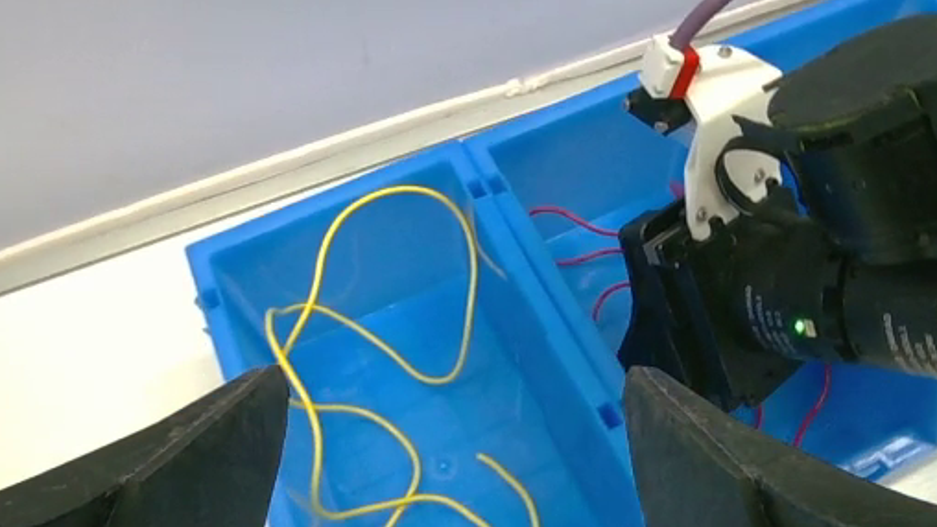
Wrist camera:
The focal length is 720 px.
How far left or right of the fingertips is the blue plastic bin @ (229, 319)? In centimetres, please.
=> 11.3 centimetres left.
How far forward, along the gripper's axis, is the blue plastic bin @ (229, 319) from the tips of the jaws? In centimetres, please.
=> Approx. 12.6 centimetres.
